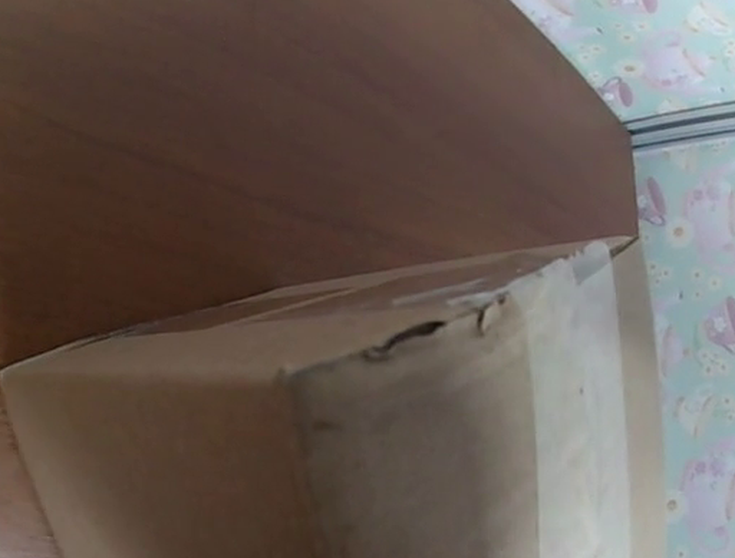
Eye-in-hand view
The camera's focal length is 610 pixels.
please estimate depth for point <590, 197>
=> 544mm
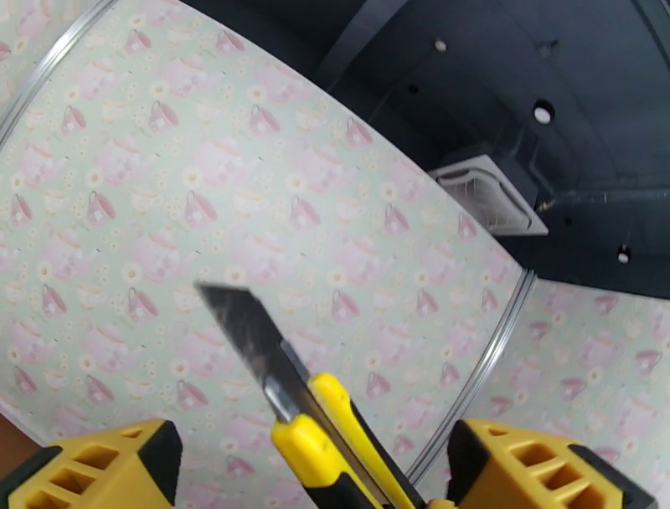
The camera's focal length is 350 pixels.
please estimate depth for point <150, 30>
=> 530mm
